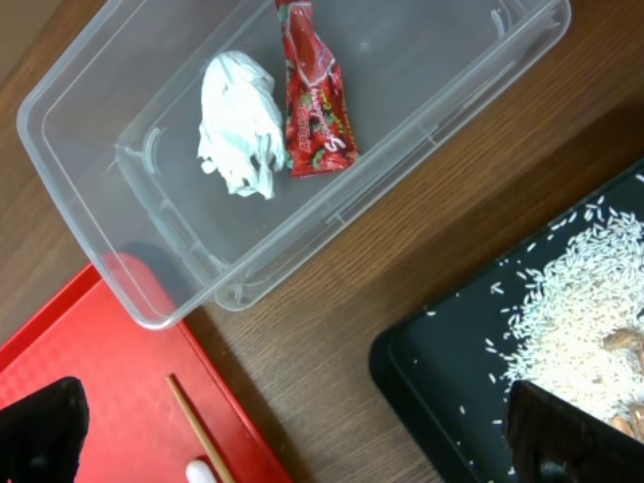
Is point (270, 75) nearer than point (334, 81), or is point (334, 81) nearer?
point (334, 81)

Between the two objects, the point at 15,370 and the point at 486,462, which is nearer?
the point at 486,462

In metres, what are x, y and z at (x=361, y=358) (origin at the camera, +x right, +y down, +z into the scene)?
(0.029, 0.087, 0.325)

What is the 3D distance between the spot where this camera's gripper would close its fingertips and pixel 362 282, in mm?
233

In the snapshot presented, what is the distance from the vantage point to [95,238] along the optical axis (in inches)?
10.50

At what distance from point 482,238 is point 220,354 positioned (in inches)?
8.66

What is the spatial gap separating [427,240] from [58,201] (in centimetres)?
24.9

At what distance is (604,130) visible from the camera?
0.288 meters

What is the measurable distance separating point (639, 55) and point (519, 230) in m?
0.129

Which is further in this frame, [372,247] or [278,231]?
[372,247]

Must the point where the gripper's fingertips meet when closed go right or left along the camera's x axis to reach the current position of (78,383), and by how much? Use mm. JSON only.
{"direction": "left", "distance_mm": 47}

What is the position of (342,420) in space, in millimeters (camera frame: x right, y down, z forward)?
(15, 135, 328)

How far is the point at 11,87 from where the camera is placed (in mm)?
409

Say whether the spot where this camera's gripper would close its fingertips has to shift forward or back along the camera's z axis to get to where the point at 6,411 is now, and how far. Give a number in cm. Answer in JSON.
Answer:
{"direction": "back", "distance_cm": 2.4}

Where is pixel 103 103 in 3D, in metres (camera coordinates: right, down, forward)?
(-0.163, -0.103, 0.315)

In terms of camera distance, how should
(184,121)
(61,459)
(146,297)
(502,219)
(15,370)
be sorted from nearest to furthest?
(61,459) → (146,297) → (502,219) → (184,121) → (15,370)

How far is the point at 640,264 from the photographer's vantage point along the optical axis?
27.9cm

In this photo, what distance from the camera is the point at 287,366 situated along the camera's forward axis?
339 millimetres

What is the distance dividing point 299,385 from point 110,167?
237 mm

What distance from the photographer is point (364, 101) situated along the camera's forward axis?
323 millimetres

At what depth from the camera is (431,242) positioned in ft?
1.029

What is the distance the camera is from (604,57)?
0.288 metres

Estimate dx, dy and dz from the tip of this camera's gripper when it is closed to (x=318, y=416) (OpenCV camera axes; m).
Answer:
(0.003, 0.099, 0.238)

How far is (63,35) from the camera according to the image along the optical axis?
392mm

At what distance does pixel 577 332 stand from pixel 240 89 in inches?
10.97

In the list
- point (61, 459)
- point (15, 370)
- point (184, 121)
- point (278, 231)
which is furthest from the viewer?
point (15, 370)

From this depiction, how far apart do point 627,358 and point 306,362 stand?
0.209m
